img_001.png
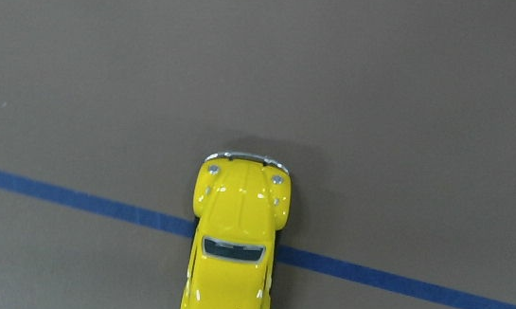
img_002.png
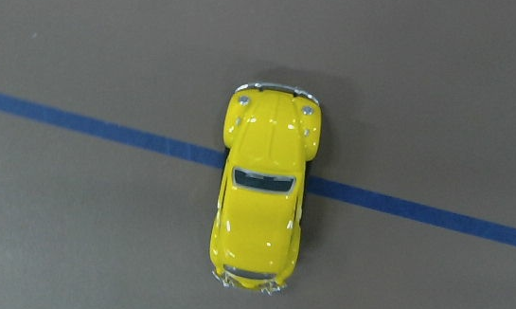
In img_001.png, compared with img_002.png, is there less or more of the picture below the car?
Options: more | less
less
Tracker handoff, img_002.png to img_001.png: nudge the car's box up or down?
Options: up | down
down
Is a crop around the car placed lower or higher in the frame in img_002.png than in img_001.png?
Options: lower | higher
higher
